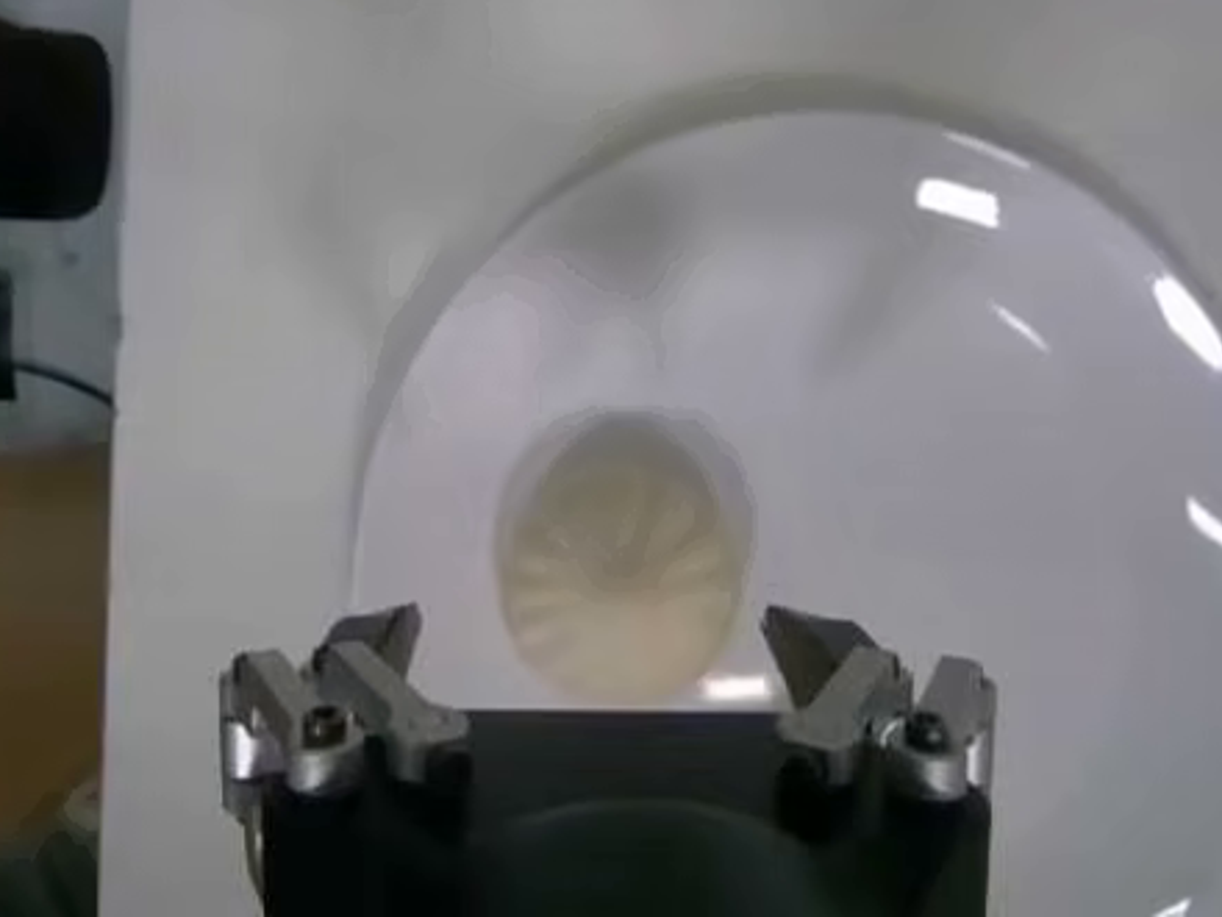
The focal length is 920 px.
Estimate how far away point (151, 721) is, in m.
0.324
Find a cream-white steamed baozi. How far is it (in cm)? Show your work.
Pixel: (626, 548)
Endpoints: (528, 664), (714, 478)
Apparent span = sqrt((714 - 528)**2 + (664 - 478)**2) = 263 px
Real span ~ 9.1 cm
Depth = focal length * real span / apparent span = 920 * 9.1 / 263 = 31.8 cm
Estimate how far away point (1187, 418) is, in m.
0.318
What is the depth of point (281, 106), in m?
0.332
